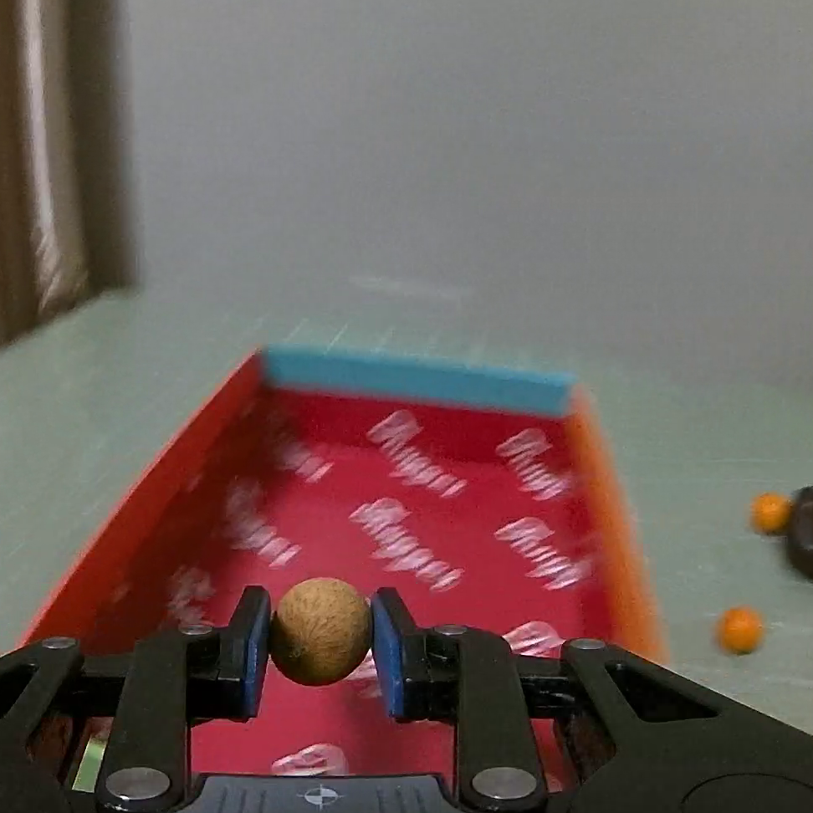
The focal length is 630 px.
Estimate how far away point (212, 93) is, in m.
0.535
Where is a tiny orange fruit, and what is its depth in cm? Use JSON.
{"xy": [738, 627], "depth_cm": 20.3}
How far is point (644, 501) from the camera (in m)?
0.303
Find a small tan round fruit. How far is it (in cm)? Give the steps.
Position in the image: (324, 620)
Edge pixels: (320, 578), (320, 685)
Span in the image = 685 - 578 = 107 px
Real span ~ 2.4 cm
Distance = focal length * real span / span in the image = 630 * 2.4 / 107 = 14.1 cm
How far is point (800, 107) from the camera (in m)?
0.337
